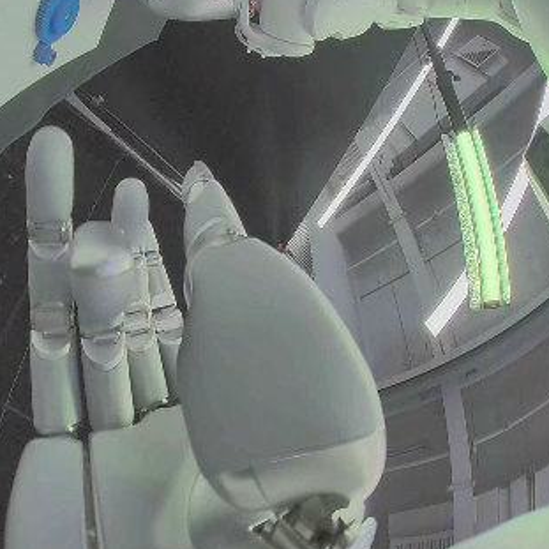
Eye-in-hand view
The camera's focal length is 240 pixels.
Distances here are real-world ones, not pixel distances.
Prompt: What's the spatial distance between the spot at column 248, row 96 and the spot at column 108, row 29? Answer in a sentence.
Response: My estimate is 872 mm.

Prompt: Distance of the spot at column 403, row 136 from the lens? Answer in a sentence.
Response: I'd say 2849 mm.

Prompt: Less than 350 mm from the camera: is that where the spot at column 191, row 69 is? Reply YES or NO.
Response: NO

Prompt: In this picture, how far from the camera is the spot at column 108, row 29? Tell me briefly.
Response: 238 mm from the camera.

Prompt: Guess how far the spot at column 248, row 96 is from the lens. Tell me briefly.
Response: Depth: 1019 mm.

